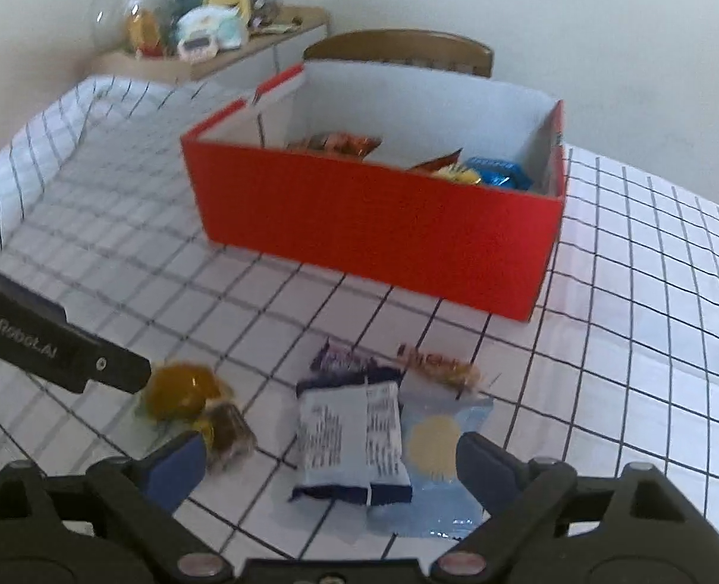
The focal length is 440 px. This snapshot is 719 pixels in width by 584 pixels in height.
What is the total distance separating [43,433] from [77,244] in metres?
0.230

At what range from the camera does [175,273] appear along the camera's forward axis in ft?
1.171

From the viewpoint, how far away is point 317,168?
0.278 metres

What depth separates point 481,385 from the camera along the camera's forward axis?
0.892 feet

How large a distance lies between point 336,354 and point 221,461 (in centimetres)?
9.9

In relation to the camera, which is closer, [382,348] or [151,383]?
[151,383]

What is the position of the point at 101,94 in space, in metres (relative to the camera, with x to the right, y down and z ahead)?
(-0.472, -0.385, 0.670)

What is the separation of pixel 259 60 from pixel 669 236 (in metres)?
0.877

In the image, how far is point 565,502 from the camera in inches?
2.88

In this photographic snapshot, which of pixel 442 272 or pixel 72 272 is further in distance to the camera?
pixel 72 272

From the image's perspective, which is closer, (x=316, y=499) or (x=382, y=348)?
(x=316, y=499)

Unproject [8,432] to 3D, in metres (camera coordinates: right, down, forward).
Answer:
(-0.259, 0.097, 0.239)

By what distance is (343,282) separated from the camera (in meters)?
0.342

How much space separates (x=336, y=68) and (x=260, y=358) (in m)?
0.328

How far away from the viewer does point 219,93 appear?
695 millimetres

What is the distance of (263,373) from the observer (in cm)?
28.2

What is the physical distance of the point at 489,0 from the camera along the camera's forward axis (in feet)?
3.070
